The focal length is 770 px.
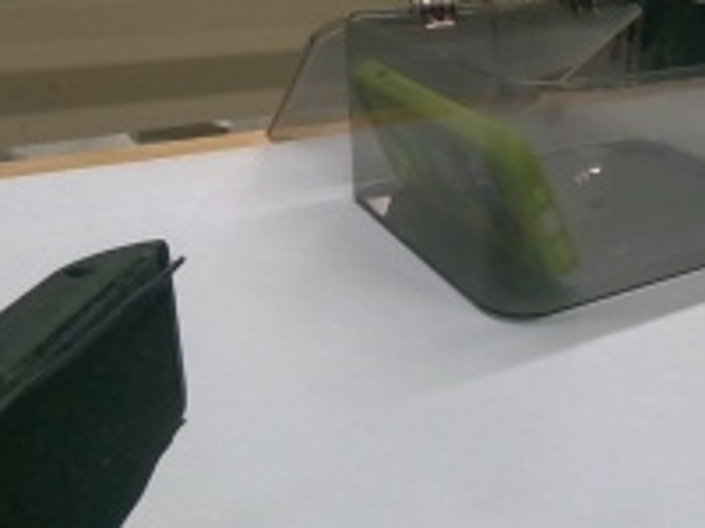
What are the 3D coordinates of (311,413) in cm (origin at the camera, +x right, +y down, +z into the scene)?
(-1.2, 4.9, 26.2)

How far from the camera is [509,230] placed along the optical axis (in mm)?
287

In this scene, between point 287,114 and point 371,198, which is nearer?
point 371,198

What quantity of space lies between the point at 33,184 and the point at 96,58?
109.3 cm

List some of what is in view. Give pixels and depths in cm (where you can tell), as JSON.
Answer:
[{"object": "lime-green phone case", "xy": [477, 163], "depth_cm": 28.8}, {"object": "clear smoky plastic box", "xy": [629, 135]}]

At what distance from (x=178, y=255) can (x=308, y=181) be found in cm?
10.5

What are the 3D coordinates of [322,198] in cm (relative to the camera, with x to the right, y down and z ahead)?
(-1.5, -3.6, 42.6)

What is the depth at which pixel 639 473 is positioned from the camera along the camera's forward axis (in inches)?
8.89

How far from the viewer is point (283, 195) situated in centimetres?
43.1

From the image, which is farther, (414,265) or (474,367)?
(414,265)

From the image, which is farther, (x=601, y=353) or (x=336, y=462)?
(x=601, y=353)

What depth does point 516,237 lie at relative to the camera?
0.288 m

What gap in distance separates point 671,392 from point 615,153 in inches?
3.63

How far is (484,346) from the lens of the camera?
0.956 feet

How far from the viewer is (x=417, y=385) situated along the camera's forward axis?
0.890 ft

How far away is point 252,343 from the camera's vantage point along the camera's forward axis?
30.1 centimetres

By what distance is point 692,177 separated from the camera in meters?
0.307

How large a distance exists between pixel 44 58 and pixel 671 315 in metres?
1.361
